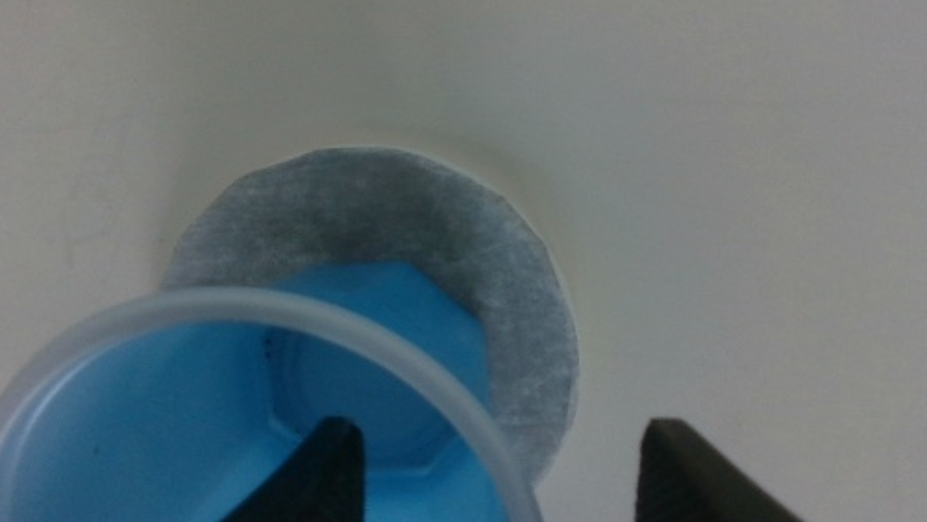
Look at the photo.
[INFO] the cup seen at column 139, row 452 L/R: left
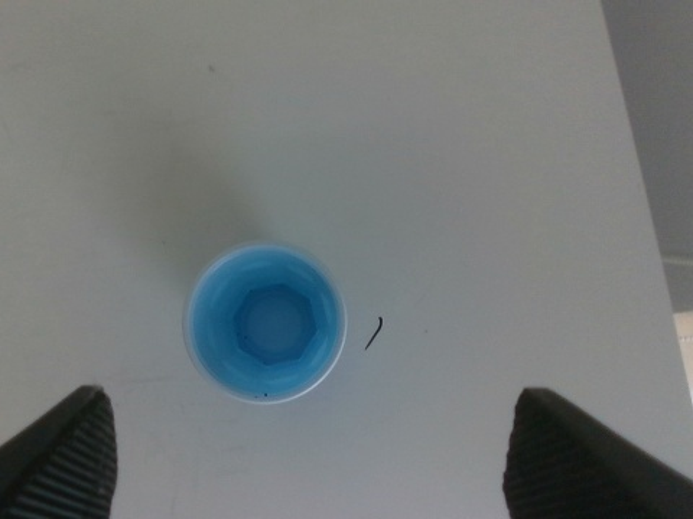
[INFO] the cup seen at column 263, row 322 L/R: left
